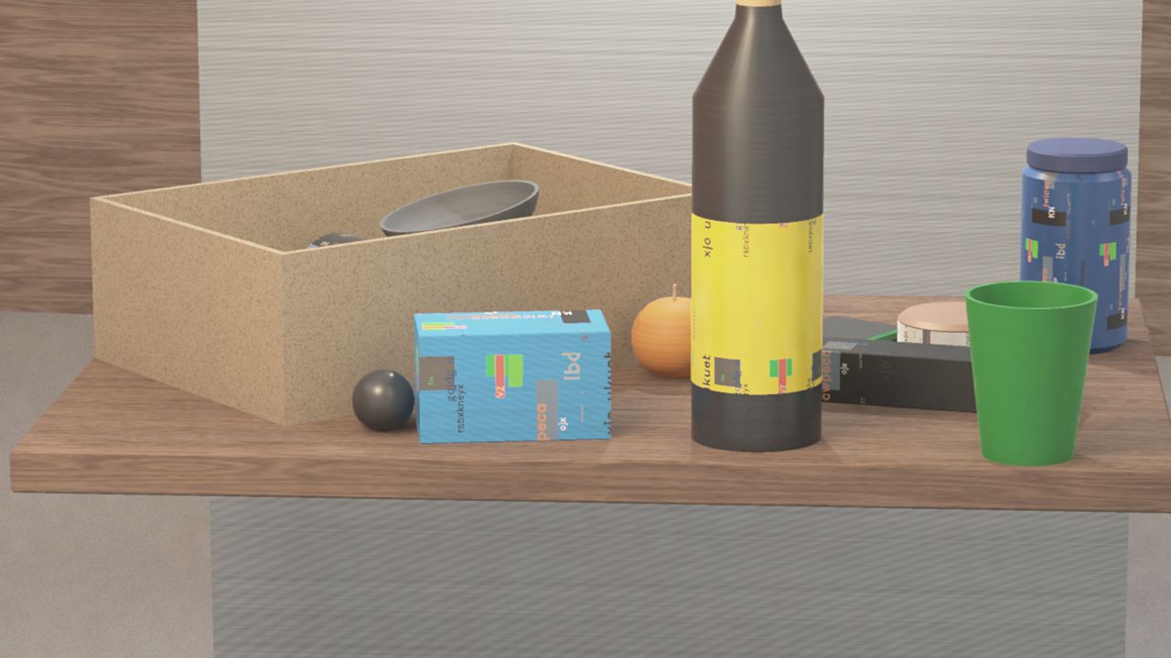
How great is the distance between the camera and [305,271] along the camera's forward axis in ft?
9.007

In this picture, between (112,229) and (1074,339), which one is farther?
(112,229)

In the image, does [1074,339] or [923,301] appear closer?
[1074,339]

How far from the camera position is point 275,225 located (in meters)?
3.029

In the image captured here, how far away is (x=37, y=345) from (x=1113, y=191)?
128.71 inches

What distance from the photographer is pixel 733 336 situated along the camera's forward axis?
2669mm

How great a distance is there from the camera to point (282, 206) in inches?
119.25

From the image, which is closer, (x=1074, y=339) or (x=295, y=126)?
(x=1074, y=339)

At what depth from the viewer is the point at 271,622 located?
11.652ft

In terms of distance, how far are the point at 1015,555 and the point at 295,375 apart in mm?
939

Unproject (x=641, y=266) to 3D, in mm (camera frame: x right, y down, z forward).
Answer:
(41, -45, 2920)

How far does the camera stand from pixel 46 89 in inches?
240.88

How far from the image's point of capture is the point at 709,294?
105.28 inches

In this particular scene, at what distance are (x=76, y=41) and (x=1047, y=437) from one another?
3.650m

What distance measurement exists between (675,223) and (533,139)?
0.524 m

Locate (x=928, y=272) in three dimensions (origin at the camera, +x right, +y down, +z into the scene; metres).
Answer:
(0.292, -0.048, 3.435)

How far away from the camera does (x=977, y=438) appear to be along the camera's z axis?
2.719 meters
